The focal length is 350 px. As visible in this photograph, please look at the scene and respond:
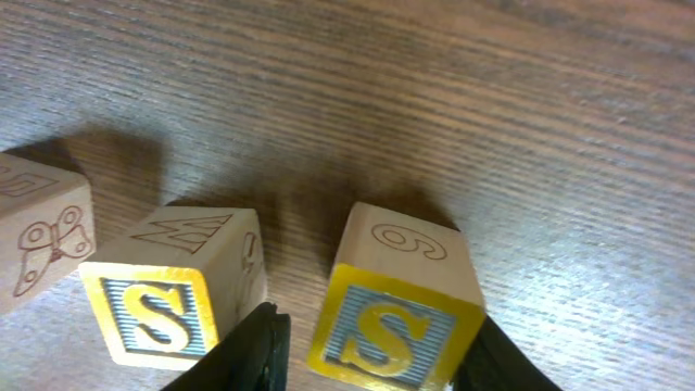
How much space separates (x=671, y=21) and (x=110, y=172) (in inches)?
5.61

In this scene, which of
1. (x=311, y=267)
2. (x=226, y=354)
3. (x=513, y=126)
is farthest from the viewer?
(x=311, y=267)

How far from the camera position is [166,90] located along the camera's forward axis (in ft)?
0.30

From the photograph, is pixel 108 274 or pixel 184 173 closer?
pixel 108 274

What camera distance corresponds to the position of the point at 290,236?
10.2cm

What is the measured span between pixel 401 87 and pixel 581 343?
0.298ft

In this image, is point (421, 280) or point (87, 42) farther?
point (87, 42)

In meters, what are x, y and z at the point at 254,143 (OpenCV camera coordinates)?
(-0.024, -0.013, 0.094)

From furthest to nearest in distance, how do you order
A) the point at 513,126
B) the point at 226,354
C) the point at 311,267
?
the point at 311,267 → the point at 513,126 → the point at 226,354

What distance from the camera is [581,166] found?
8.4 centimetres

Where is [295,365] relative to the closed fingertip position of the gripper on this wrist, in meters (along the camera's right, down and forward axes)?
(-0.017, 0.025, 0.027)

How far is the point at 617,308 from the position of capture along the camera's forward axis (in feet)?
0.32

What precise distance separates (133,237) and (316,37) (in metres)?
0.07

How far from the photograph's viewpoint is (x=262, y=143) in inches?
3.68

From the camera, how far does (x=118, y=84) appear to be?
9.3cm

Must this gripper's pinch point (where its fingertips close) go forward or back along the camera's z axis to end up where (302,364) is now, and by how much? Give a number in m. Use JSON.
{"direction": "forward", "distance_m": 0.026}

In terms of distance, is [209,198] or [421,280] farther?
[209,198]

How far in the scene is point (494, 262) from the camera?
9.6 centimetres

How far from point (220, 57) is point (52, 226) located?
2.58 inches

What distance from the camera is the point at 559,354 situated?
10.4cm

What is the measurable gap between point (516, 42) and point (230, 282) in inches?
3.39

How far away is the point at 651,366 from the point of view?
4.00 inches

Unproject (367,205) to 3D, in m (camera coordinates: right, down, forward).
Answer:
(0.006, 0.003, 0.094)

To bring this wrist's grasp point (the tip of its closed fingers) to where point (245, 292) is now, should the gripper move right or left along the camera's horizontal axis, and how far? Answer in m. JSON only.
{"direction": "left", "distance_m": 0.026}

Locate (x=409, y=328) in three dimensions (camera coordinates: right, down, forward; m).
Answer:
(0.013, 0.027, 0.072)

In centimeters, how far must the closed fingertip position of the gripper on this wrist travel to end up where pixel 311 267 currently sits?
1.9

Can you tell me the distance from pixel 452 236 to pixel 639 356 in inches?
2.72
